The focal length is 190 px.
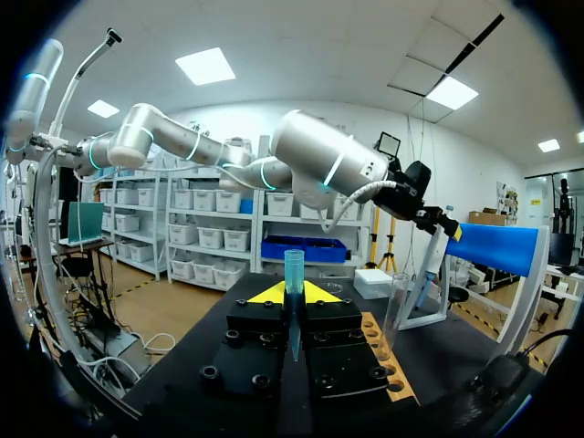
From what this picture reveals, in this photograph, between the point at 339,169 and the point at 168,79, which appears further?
the point at 168,79

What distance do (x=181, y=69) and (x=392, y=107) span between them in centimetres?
293.2

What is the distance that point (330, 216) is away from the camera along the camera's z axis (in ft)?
6.417

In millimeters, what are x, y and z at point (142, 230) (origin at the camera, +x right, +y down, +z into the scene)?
(-2610, 287, 2514)

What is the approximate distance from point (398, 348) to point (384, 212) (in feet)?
7.476

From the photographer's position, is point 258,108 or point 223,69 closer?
point 223,69

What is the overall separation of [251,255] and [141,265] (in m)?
1.810

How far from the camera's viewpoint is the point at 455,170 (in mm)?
2295

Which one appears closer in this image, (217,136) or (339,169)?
(339,169)

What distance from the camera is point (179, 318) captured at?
4.373ft

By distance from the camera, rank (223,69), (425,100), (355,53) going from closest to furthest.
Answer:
(355,53) < (223,69) < (425,100)

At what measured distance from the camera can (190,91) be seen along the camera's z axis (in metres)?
2.074

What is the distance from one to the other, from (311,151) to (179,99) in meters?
3.180

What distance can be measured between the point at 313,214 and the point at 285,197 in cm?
33.6

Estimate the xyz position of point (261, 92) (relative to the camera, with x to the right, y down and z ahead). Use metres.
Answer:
(-0.477, -1.679, 2.267)

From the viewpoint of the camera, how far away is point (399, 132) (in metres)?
2.357

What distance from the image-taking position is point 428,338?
0.290 metres

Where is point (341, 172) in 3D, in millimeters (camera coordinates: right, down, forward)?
(69, -63, 281)

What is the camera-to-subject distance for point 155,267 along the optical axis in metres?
2.006

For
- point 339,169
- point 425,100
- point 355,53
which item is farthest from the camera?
point 425,100

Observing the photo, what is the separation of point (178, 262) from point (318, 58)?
278.5 cm

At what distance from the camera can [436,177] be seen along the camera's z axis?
232.8cm

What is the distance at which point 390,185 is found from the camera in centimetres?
25.1
